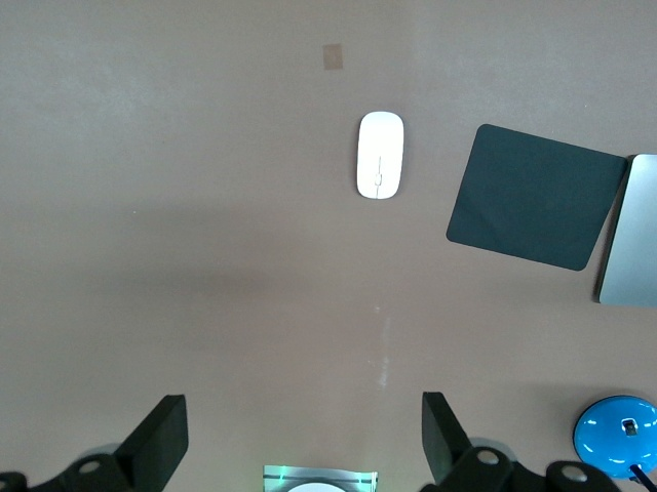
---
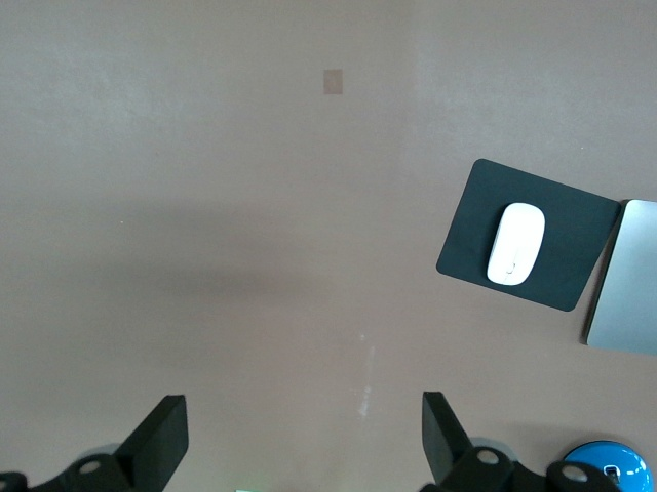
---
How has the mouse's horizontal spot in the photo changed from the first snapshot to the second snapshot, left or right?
Right.
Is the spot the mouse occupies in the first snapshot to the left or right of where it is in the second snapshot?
Left.
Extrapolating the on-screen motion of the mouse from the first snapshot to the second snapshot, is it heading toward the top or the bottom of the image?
The bottom.
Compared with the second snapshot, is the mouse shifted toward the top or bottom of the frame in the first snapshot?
Top.
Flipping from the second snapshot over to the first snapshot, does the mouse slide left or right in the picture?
Left.
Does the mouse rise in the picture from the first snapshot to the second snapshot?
No.
